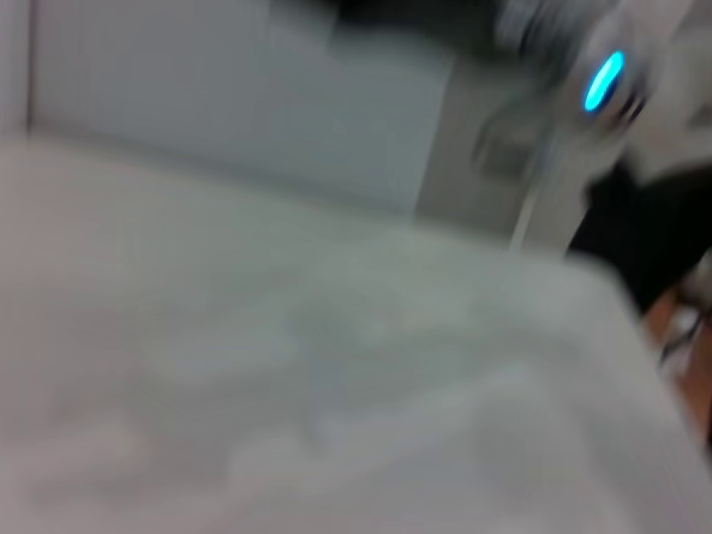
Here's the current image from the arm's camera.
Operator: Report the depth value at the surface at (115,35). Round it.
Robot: 0.66 m
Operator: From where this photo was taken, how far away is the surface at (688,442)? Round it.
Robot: 0.46 m
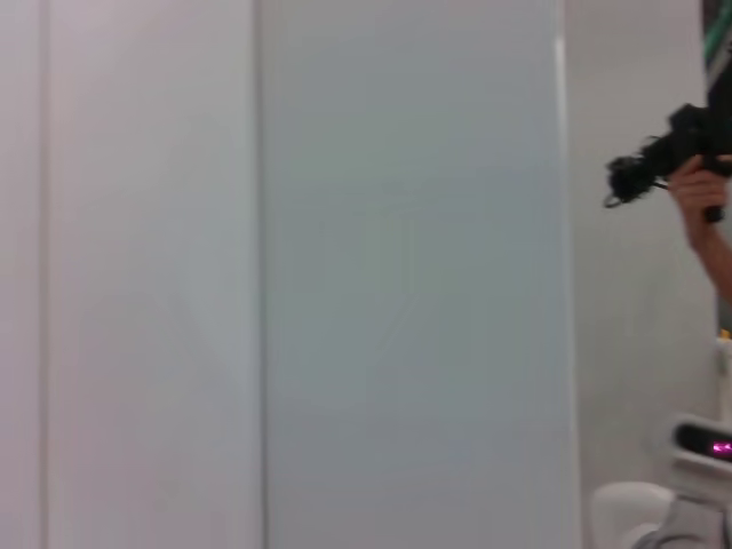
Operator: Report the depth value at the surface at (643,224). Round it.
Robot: 1.77 m
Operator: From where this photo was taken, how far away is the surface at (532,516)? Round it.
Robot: 0.80 m
